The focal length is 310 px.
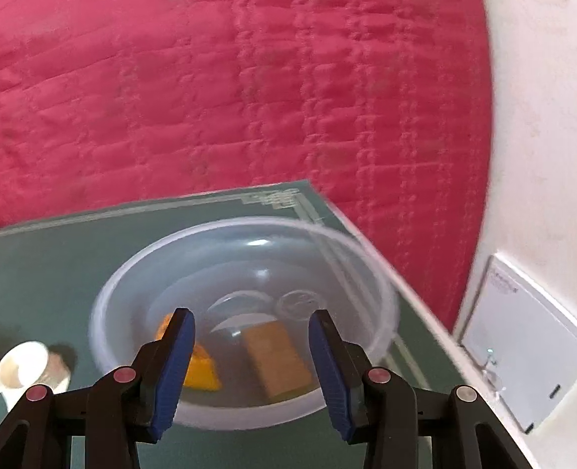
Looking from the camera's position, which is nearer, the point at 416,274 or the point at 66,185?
the point at 66,185

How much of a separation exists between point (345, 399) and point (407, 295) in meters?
0.205

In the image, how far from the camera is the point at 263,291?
0.261m

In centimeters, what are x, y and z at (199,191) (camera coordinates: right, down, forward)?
(-15.2, -7.5, 50.7)

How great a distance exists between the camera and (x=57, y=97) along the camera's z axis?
0.372 meters

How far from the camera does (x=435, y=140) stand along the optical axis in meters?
0.566

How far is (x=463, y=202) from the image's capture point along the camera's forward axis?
2.123 feet

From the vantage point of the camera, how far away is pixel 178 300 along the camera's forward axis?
0.252 meters

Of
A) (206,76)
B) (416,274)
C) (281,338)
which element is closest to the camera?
(281,338)

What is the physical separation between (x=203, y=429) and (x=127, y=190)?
1.443 ft

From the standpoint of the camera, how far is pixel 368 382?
76 mm

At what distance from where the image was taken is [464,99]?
0.544 metres

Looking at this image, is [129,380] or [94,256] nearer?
[129,380]

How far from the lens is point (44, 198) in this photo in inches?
16.86

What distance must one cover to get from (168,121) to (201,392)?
42.1cm

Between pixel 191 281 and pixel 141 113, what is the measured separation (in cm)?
32.3

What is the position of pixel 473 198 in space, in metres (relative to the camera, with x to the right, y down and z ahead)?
(0.458, -0.088, 0.654)

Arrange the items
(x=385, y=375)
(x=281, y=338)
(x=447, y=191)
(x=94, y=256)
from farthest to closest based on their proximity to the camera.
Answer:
(x=447, y=191)
(x=94, y=256)
(x=281, y=338)
(x=385, y=375)

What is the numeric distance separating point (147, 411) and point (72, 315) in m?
0.236

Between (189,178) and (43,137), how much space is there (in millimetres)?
287

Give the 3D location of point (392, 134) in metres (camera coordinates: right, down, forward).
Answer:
(0.202, -0.188, 0.542)

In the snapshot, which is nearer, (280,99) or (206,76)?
(206,76)

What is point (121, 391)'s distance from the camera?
63 millimetres
